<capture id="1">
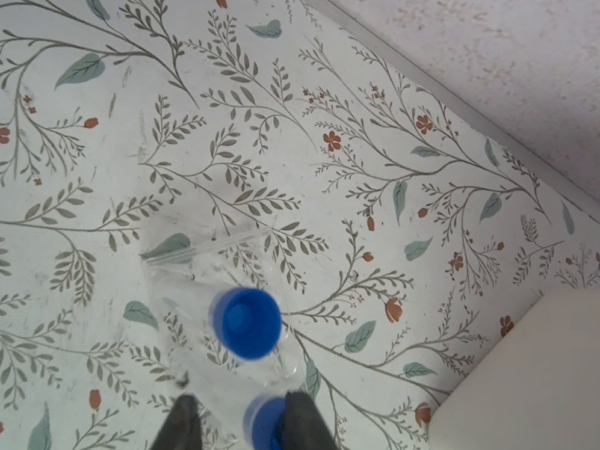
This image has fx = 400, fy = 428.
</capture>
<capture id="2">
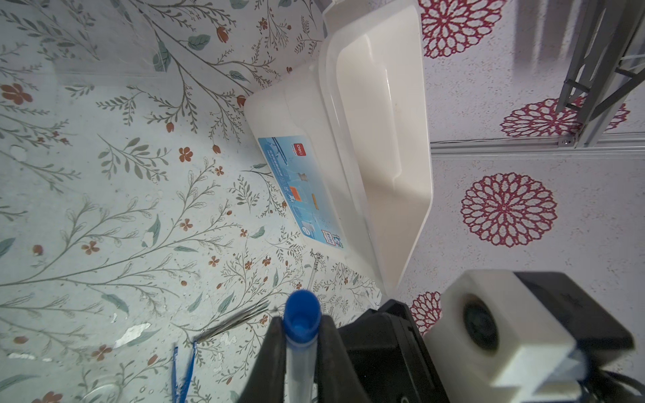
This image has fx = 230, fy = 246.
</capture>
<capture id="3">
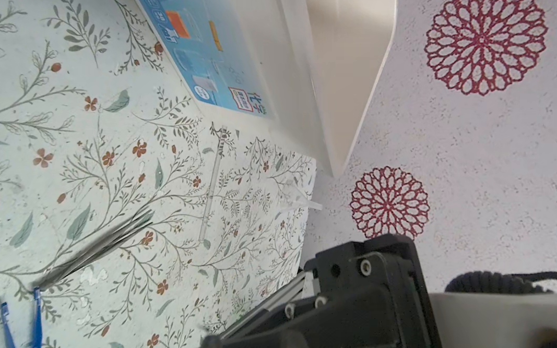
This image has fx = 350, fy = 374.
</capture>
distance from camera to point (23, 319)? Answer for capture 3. Somewhere near 272 mm.
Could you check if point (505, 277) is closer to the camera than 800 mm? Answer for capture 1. yes
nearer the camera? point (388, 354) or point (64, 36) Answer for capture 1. Looks like point (64, 36).
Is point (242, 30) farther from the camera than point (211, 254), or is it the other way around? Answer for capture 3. The farther one is point (211, 254).
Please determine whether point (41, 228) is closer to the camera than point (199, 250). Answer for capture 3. yes
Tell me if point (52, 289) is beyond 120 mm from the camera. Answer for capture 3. yes
